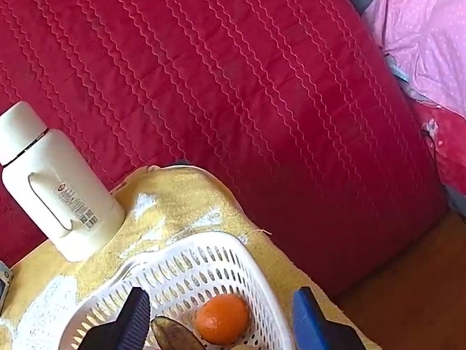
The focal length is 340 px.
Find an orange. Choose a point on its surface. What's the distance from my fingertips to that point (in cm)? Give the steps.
Where the fingertips would meet: at (220, 304), depth ~ 12.9 cm
Orange: at (222, 318), depth ~ 24.0 cm
Forward = object depth - fingertip depth = 24.0 - 12.9 = 11.1 cm
Right of the fingertips ~ 0.3 cm
Down from the fingertips ~ 4.2 cm
Straight-line distance = sqrt(forward**2 + right**2 + down**2) = sqrt(11.1**2 + 0.3**2 + 4.2**2) = 11.9 cm
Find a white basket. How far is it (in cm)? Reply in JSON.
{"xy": [204, 266], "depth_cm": 26.4}
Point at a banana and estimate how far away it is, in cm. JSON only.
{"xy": [176, 341], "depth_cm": 23.3}
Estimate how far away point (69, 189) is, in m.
0.452
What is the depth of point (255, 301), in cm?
23.1
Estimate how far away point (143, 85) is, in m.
0.855
